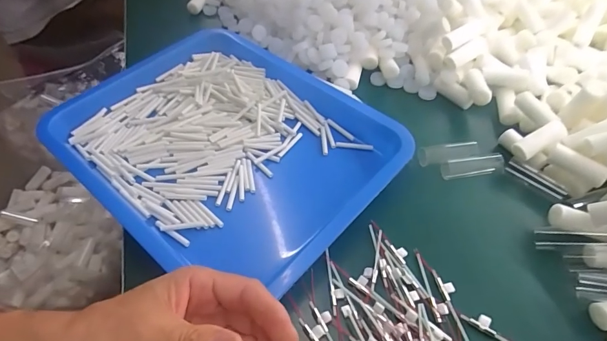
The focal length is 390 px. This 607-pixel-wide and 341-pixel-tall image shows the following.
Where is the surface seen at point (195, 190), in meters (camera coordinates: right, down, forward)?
(-0.106, 0.020, 0.380)

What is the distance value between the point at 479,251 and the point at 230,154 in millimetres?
264

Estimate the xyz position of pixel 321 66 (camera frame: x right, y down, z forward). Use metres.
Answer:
(0.023, -0.130, 0.484)

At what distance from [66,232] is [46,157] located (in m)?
0.221

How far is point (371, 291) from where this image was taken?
319 millimetres

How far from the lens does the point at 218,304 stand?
23.2 cm

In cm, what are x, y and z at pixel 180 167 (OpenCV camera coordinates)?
(-12.7, -0.3, 39.9)

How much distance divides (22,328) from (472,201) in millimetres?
380

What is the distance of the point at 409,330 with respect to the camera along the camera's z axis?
0.971 ft

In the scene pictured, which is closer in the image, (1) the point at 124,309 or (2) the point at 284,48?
(1) the point at 124,309

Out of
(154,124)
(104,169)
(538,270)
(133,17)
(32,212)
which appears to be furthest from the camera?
(133,17)

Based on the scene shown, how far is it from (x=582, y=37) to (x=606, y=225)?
0.315 meters

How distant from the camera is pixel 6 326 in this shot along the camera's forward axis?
0.804ft

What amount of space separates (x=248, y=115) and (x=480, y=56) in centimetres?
29.0

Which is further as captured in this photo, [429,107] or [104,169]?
[429,107]

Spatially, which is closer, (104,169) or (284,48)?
(104,169)

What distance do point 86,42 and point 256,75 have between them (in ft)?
2.016

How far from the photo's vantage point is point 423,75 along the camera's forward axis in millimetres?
484

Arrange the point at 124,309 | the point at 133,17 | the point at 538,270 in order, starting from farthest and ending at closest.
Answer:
the point at 133,17 → the point at 538,270 → the point at 124,309

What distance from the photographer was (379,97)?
49.6 cm

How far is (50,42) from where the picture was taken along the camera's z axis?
2.909 feet

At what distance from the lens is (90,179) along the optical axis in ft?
1.173

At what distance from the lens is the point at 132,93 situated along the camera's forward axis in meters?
0.465
